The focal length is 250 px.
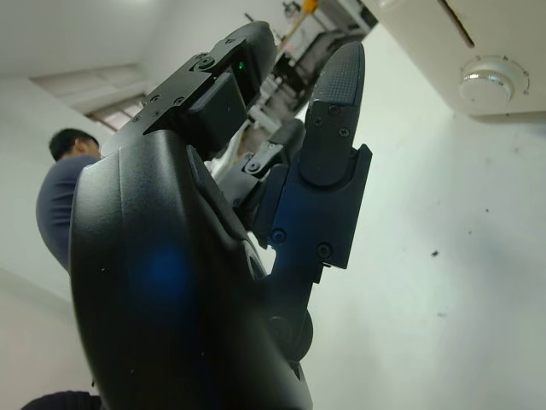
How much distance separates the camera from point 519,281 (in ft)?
0.410

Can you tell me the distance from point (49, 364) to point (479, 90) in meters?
2.496

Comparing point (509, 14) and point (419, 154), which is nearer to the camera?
point (509, 14)

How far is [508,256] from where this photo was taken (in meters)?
0.135

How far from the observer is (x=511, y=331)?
0.117m

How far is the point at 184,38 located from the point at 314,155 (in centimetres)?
429.8

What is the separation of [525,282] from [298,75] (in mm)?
3687

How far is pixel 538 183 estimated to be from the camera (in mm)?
142

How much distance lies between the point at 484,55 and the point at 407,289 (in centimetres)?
15.0

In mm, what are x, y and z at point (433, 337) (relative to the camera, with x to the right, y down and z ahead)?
(95, 79, 143)

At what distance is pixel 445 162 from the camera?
20.3 centimetres

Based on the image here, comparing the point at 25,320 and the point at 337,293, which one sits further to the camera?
the point at 25,320

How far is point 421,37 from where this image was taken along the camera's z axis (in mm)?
159

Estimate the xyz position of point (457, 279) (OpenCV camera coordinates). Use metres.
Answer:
(0.114, 0.048, 0.150)

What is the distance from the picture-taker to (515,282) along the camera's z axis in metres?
0.126

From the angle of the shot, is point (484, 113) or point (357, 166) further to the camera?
point (484, 113)

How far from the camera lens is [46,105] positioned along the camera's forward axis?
2.653m
